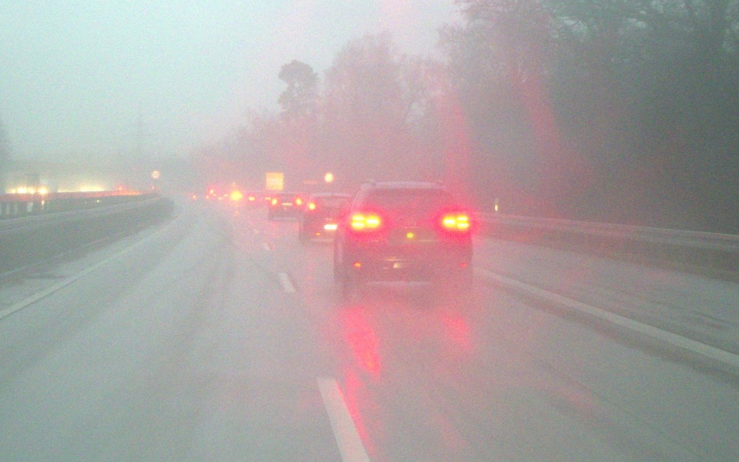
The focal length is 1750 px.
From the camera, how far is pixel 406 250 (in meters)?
23.5

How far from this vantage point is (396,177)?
23.6 meters

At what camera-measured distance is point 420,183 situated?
23.6m

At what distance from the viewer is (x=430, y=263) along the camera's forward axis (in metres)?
23.4

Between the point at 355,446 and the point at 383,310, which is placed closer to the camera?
the point at 355,446

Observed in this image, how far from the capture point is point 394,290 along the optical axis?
2340cm

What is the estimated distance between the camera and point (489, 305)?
2341 centimetres

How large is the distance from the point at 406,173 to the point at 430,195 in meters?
0.44

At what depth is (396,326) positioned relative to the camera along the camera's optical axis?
23.5 metres

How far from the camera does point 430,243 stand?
23458 millimetres

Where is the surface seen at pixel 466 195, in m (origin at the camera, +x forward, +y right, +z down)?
(23.47, 1.30, -0.46)

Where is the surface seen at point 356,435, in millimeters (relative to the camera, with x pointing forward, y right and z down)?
(10911, -83, 1259)

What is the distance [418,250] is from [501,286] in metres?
1.20

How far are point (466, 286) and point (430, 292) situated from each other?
1.56 ft

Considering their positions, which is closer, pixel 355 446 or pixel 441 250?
pixel 355 446

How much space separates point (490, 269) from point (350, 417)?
39.4ft

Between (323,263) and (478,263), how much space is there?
207 centimetres

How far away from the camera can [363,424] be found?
11.5 m

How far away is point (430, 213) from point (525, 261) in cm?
142

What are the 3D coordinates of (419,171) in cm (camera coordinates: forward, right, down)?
(2352, 67, -79)
